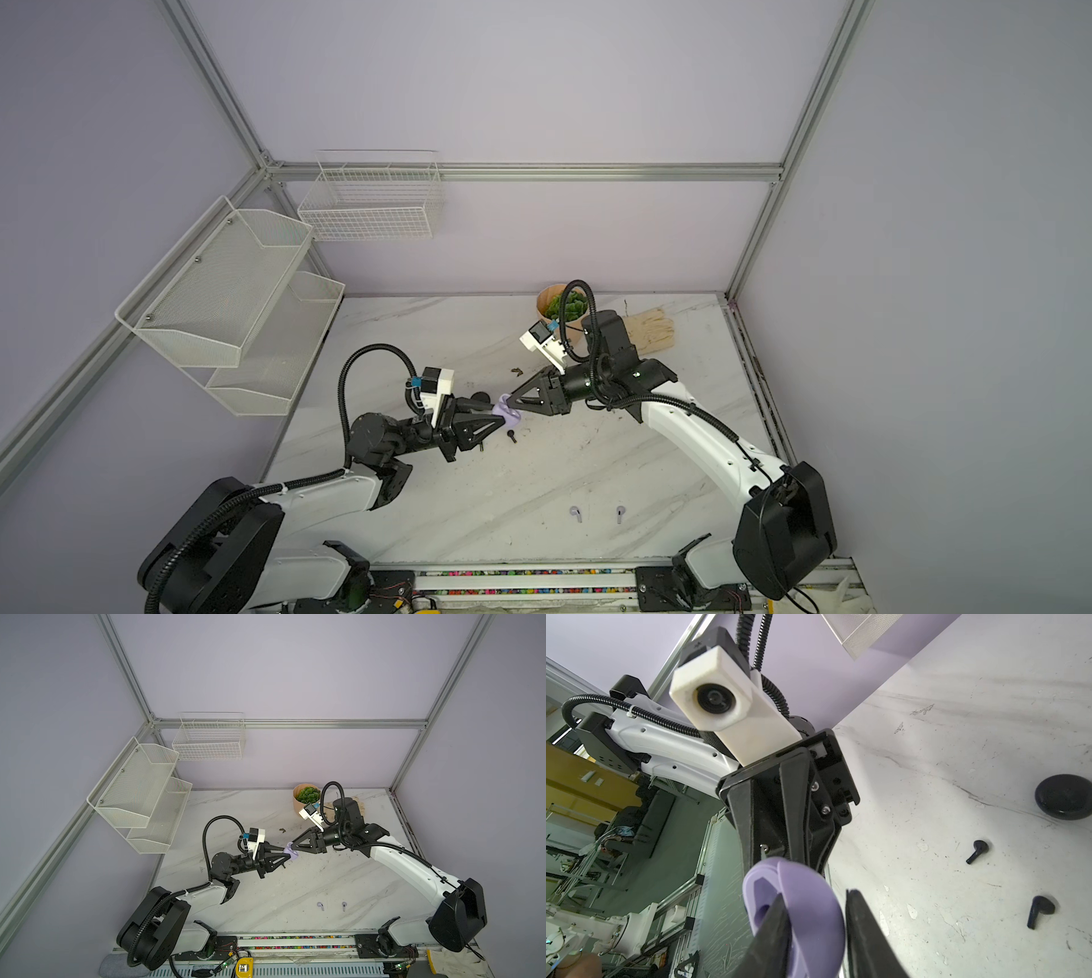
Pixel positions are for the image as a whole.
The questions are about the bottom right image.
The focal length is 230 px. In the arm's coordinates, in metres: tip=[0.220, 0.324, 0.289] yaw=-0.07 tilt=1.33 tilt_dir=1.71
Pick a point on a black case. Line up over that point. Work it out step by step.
Black case: at (1067, 797)
Where the gripper would land: (983, 970)
Error right in the image: about 0.147 m
Error up in the image: about 0.123 m
Image right, in the arm's axes = (cos(yaw), sin(yaw)) = (cos(-0.07), sin(-0.07)) = (0.998, -0.070)
Image up, in the arm's axes = (-sin(yaw), cos(yaw)) = (0.070, 0.998)
Move = error right * image right + error up * image up = 0.147 * (0.998, -0.070) + 0.123 * (0.070, 0.998) = (0.155, 0.112) m
Target = tip + move = (0.220, 0.324) + (0.155, 0.112) = (0.375, 0.436) m
Length of the move = sqrt(0.155^2 + 0.112^2) = 0.191 m
Lined up before moving (within 0.02 m)? 0.191 >= 0.02, so no
